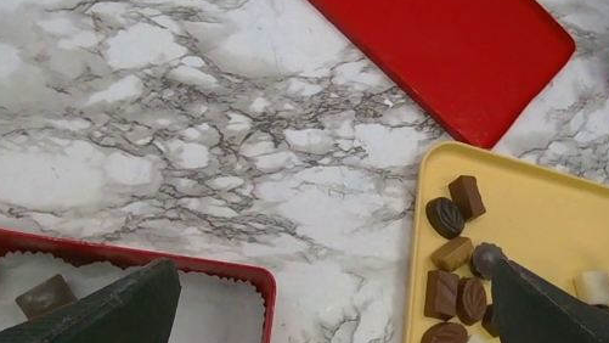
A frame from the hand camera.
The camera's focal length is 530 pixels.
[request] To tow the yellow tray at pixel (570,225) further from the centre of the photo, which side of it should the rope be tied to, left or right?
A. right
B. left
[reply] A
[request] Judging by the camera image, is 'the gripper is not to the left of the dark brown oval chocolate at pixel (469,286)' false or true?
A. false
B. true
[reply] A
